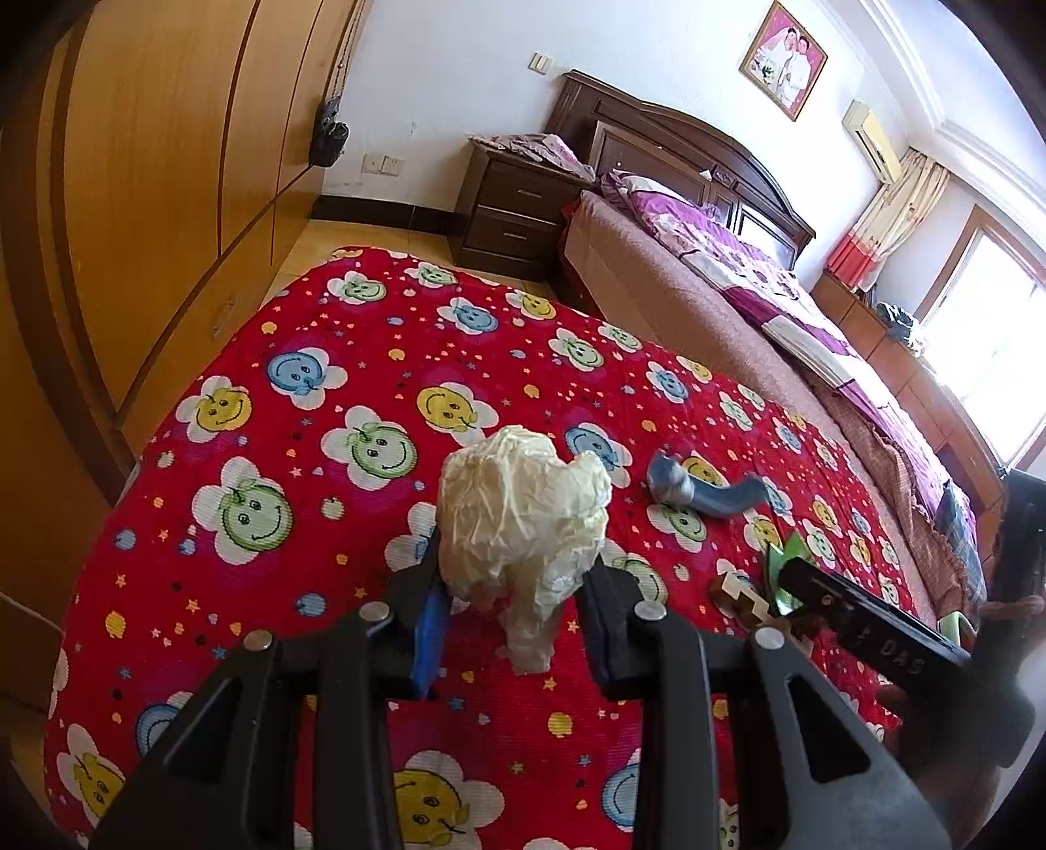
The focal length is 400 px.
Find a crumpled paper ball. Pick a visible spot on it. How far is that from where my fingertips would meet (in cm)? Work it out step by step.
Where the fingertips would meet: at (517, 537), depth ≈ 13.1 cm
Crumpled paper ball: at (523, 510), depth ≈ 8.6 cm
Forward = object depth - fingertip depth = 8.6 - 13.1 = -4.5 cm
Right of the fingertips ≈ 0.1 cm
Down from the fingertips ≈ -1.8 cm
Straight-line distance = √(forward² + right² + down²) = √((-4.5)² + 0.1² + (-1.8)²) = 4.8 cm
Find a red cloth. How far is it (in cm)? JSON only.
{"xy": [295, 314], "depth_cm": 19.1}
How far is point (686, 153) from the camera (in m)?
1.584
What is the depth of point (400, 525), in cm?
13.6
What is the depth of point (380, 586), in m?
0.118
